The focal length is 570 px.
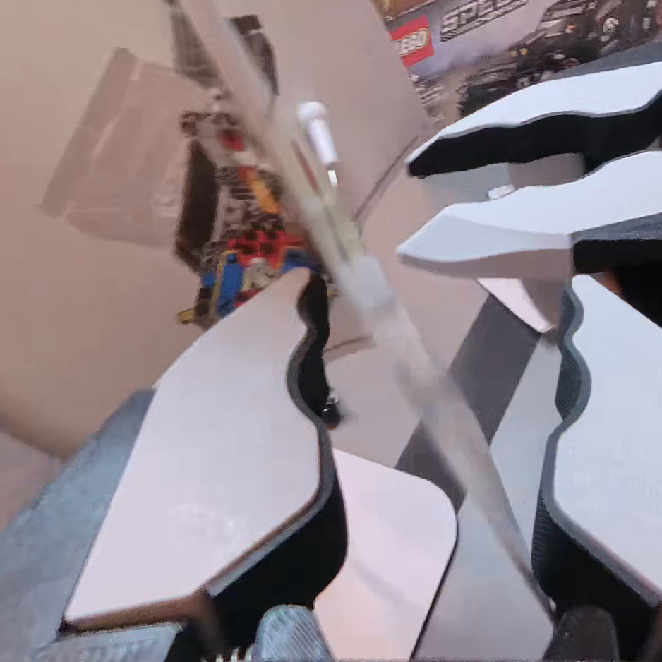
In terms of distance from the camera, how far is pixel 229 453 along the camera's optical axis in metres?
0.083

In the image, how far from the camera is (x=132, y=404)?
0.311 feet

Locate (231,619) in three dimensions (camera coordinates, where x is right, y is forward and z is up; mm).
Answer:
(-10, 68, -32)

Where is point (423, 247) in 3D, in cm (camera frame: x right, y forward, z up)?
(3.0, 16.9, 2.5)

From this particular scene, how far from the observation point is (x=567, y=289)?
11.1 centimetres

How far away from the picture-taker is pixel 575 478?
7.1 cm

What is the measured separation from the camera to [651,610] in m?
0.057

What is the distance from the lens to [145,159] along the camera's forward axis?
0.149 metres

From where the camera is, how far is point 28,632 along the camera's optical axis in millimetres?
66

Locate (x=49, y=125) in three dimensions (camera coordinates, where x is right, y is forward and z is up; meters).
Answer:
(-0.058, 0.139, 0.045)

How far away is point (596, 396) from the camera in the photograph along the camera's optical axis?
83 mm

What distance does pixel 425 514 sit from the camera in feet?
1.002
